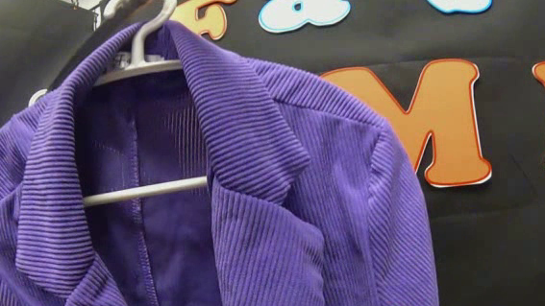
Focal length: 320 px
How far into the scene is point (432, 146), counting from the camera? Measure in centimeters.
60.2 centimeters, roughly.

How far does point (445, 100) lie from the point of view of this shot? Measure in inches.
About 23.4 inches.

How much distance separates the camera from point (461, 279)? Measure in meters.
0.572 meters, roughly.

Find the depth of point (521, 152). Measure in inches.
Point (521, 152) sits about 21.2 inches away.

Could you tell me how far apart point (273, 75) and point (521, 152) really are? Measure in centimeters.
Around 65.0 centimeters, point to point.

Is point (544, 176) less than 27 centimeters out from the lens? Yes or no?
No

